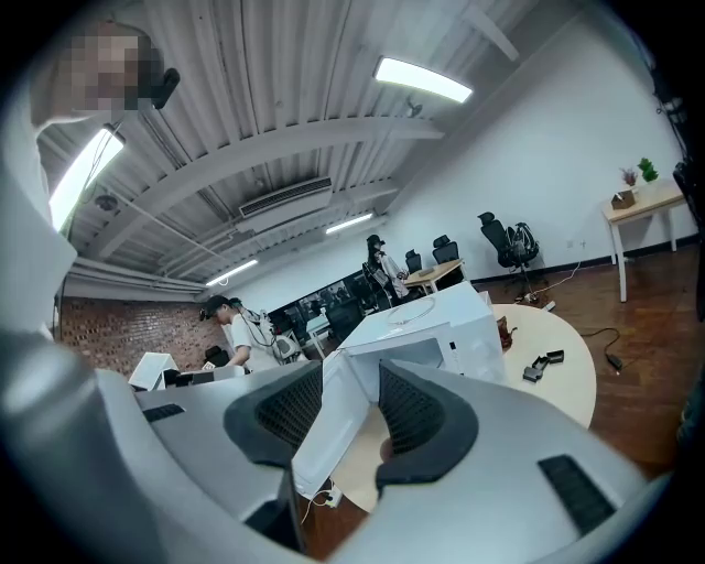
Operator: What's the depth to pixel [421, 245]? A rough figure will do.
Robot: 13 feet.
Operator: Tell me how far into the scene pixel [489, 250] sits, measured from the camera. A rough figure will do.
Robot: 8 feet.
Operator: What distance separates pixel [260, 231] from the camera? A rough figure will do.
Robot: 9 feet.
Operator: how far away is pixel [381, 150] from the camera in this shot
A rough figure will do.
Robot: 8 feet.
